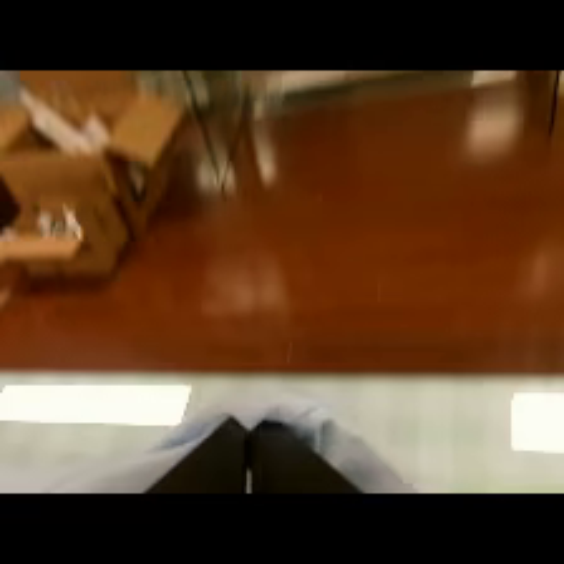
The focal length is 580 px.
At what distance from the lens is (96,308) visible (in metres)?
1.855

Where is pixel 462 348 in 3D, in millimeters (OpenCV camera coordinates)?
(539, 84, 1439)

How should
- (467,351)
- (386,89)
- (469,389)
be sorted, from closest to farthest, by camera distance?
(469,389) → (467,351) → (386,89)

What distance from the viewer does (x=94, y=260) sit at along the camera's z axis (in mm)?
1957

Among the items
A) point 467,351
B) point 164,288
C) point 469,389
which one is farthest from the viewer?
point 164,288

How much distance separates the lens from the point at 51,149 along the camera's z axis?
6.564ft

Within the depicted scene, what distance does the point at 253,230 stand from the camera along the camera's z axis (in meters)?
1.946

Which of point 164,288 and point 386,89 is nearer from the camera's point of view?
point 164,288

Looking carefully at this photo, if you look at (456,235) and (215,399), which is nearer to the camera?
(215,399)

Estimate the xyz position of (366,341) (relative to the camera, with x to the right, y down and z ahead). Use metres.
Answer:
(0.317, 0.069, 1.515)

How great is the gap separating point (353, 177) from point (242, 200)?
1.306ft

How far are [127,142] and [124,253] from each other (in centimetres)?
37.5

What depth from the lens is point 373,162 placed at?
205.3cm

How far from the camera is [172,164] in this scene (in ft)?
7.657

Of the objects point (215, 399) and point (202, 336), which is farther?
point (202, 336)

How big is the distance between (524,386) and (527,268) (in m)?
0.983

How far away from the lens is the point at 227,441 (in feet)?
0.535

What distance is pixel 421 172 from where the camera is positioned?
195.3 centimetres

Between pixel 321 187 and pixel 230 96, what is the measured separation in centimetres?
71.6

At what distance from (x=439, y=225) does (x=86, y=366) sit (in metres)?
1.139

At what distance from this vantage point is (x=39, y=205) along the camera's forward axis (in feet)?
6.687

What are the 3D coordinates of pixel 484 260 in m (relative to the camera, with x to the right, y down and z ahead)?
(0.674, -0.153, 1.630)

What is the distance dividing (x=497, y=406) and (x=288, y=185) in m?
1.497
